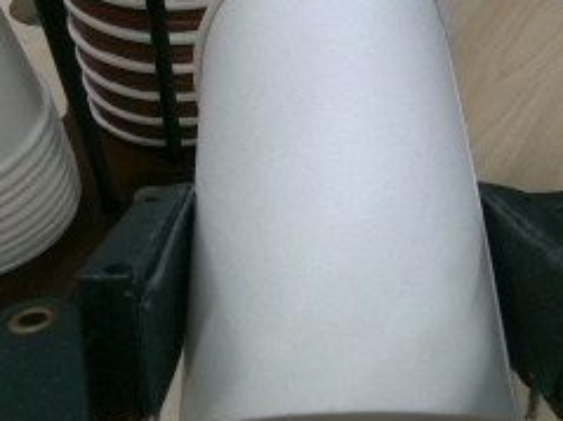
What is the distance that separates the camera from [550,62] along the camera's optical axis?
32.0cm

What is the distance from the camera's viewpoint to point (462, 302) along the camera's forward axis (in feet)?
0.225

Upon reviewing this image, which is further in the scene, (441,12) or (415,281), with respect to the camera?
(441,12)

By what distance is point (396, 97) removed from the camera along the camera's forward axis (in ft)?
0.264

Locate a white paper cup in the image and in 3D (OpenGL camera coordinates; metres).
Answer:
(335, 163), at (0.008, 0.007, -0.072)

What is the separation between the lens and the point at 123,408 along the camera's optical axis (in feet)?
0.233

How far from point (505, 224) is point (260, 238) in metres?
0.038

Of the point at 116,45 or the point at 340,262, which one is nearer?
the point at 340,262

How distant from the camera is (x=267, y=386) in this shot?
6.5 cm

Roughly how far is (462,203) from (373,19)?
0.035 m

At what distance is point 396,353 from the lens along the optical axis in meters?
0.062

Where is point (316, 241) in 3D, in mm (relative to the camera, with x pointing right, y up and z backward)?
(5, -4, -69)

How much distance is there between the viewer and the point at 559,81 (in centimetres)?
30.9

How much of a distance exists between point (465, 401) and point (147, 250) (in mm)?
46

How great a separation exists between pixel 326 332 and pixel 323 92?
3.6cm

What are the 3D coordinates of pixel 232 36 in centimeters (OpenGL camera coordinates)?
(-0.9, 3.3, -9.5)

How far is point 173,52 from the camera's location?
0.633 ft

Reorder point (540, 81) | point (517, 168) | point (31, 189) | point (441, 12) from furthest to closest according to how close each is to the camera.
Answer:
point (540, 81)
point (517, 168)
point (31, 189)
point (441, 12)
